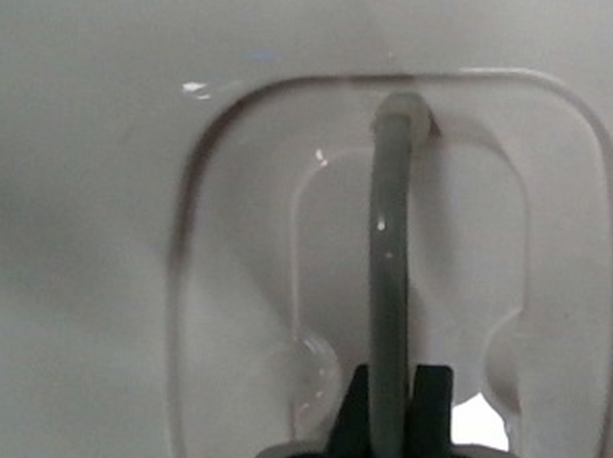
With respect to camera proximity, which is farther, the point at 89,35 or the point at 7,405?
the point at 7,405

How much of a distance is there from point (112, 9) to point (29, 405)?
0.265 feet

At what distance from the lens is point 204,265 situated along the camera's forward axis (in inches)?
6.56

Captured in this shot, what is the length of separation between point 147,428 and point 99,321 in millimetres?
24

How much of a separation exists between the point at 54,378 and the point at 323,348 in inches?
2.11

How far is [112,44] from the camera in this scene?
0.507 ft

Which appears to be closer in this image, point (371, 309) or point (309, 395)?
point (371, 309)

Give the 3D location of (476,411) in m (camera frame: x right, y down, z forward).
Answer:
(0.036, 0.039, 0.170)

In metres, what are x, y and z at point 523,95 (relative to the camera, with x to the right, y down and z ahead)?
(0.044, -0.027, 0.155)

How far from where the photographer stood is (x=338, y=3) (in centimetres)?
15.0

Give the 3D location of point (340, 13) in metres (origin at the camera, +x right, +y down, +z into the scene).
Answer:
(0.006, -0.041, 0.150)

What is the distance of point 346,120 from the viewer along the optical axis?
157 mm

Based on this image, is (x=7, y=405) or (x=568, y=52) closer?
(x=568, y=52)

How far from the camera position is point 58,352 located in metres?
0.17

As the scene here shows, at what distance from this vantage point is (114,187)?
0.532ft

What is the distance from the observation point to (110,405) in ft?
0.57

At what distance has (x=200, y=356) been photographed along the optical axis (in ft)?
0.56

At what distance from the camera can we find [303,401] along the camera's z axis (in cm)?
17.0

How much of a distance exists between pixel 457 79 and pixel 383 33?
17 millimetres

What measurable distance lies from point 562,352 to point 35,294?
10.8 centimetres

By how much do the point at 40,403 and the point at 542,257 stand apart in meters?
0.10
